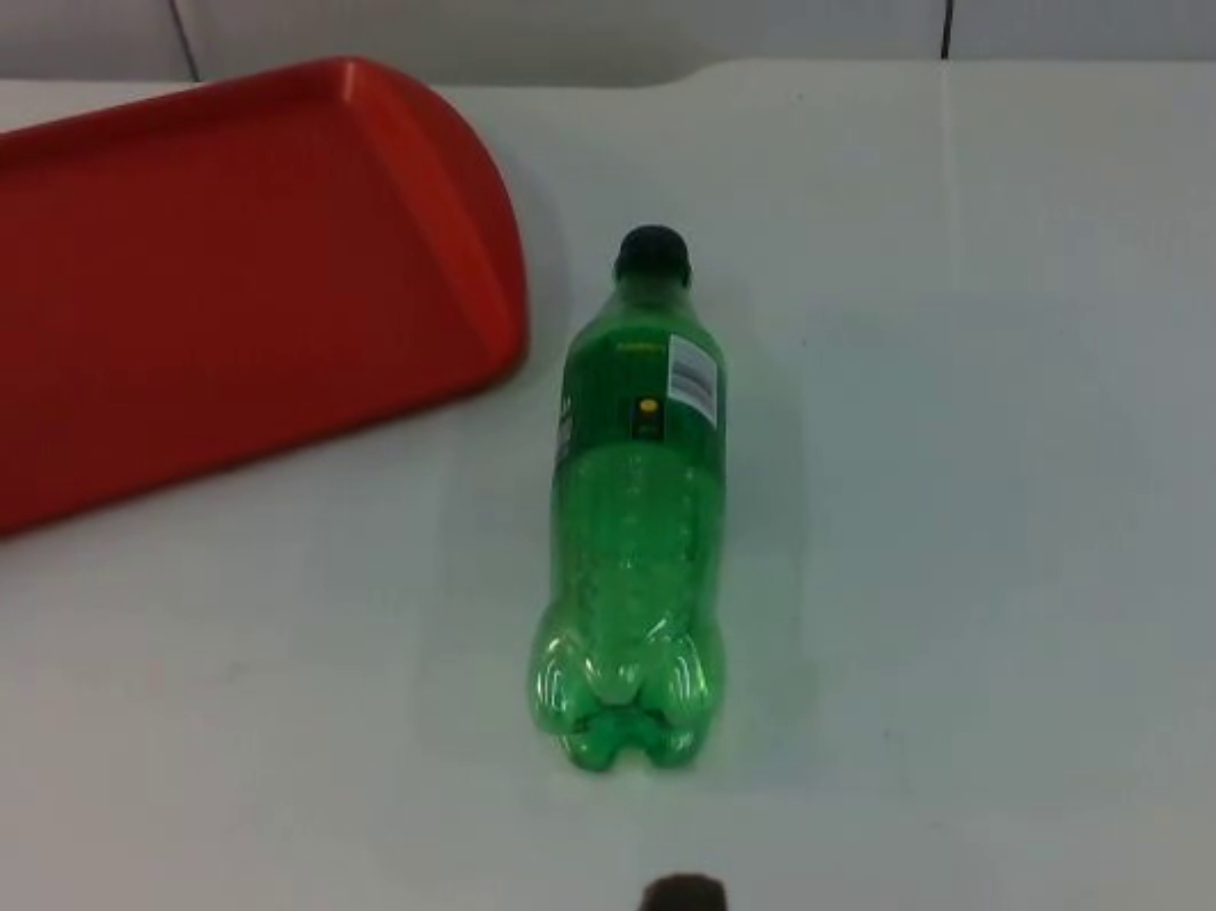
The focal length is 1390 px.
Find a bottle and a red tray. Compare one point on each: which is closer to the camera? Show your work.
Bottle: pixel (628, 642), depth ≈ 42.6 cm
Red tray: pixel (257, 264), depth ≈ 62.0 cm
Depths: 42.6 < 62.0
Closer: bottle
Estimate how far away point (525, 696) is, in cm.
47.6
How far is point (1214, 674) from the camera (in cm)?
47.9
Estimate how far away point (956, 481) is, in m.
0.537
